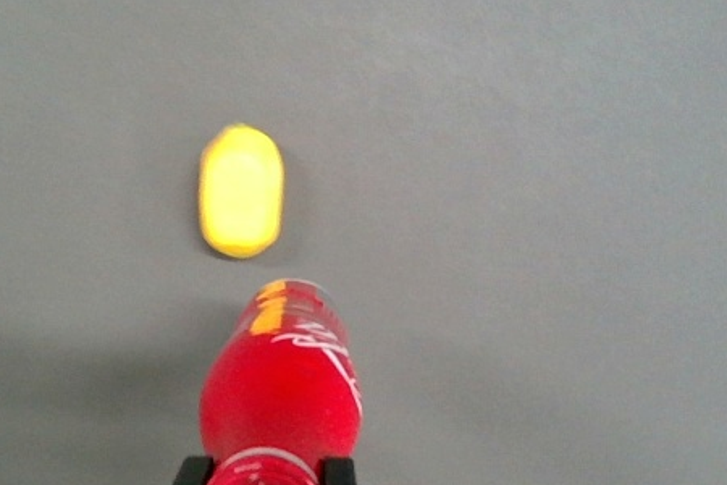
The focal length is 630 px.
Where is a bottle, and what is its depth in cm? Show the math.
Position in the image: (281, 406)
Edges: (205, 443), (351, 451)
Size in the image = √((351 − 205)² + (451 − 443)²) = 146 px
True size ≈ 3.8 cm
Distance = focal length × true size ÷ size in the image = 630 × 3.8 ÷ 146 = 16.4 cm
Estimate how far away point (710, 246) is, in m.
0.44
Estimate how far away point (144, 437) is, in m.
0.45
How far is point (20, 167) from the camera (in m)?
0.41
